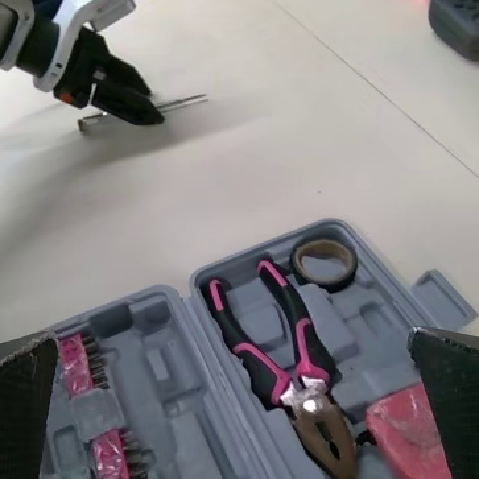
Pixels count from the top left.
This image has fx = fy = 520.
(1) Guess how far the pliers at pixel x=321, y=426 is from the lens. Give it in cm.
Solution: 28 cm.
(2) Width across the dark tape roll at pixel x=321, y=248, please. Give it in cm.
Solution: 4 cm.
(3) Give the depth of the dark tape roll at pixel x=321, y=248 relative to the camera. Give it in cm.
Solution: 36 cm.
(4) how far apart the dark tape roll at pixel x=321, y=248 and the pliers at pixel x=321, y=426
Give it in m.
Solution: 0.14 m.
